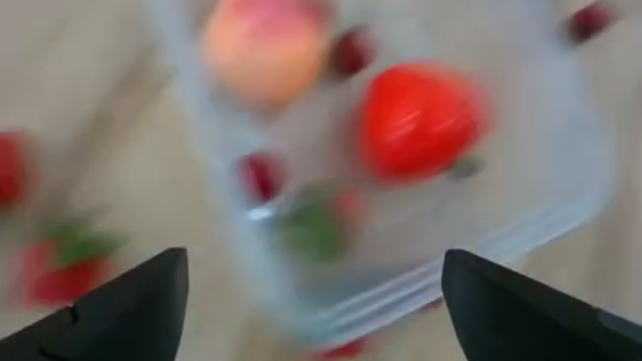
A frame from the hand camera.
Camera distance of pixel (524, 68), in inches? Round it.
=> 12in
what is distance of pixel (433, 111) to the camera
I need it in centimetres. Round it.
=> 22cm
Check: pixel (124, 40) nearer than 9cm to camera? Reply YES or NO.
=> NO
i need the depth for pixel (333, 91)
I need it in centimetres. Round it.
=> 26cm
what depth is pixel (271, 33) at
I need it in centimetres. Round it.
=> 20cm
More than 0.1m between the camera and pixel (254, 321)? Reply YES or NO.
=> YES
